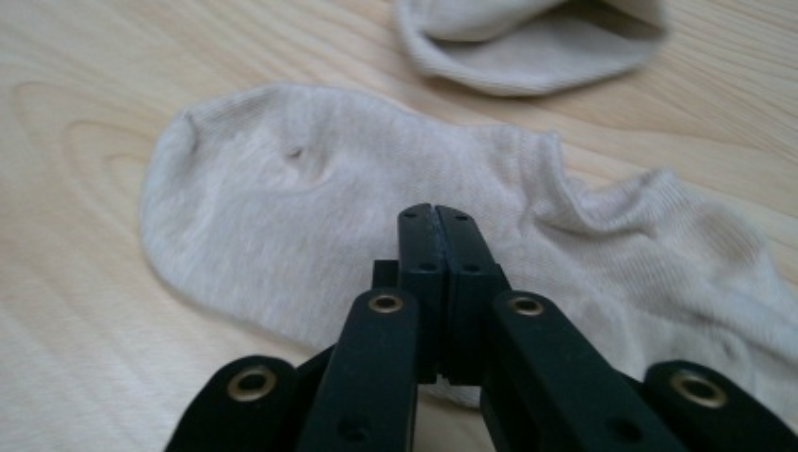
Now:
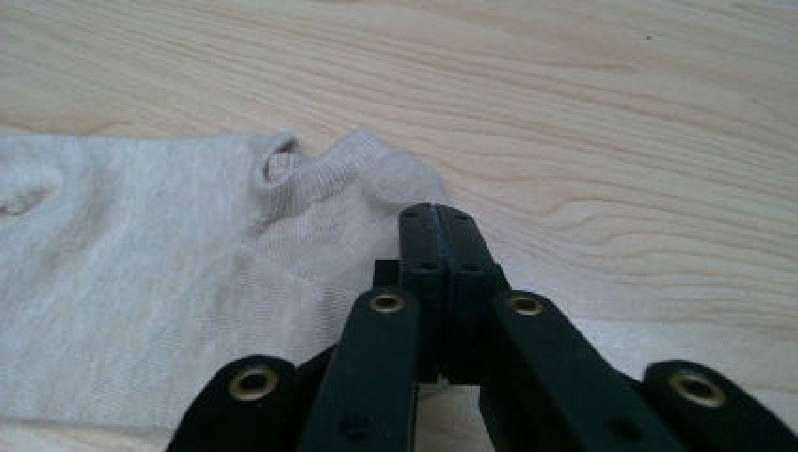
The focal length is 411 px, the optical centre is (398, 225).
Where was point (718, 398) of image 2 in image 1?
on the gripper
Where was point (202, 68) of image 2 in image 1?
out of view
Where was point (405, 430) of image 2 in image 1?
on the gripper
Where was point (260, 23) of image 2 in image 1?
out of view
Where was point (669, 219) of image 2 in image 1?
out of view
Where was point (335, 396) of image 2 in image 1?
on the gripper
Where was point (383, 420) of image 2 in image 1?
on the gripper
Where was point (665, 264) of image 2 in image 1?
out of view
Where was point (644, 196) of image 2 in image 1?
out of view
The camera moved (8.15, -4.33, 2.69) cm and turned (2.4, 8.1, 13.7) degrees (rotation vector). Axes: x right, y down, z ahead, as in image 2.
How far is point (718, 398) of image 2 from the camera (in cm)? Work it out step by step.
Match in image 1: it moves with the camera, so can't triangulate
Depth ≈ 5.5 cm
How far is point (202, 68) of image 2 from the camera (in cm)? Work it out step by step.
Match in image 1: out of view, so can't triangulate
Depth ≈ 15.2 cm
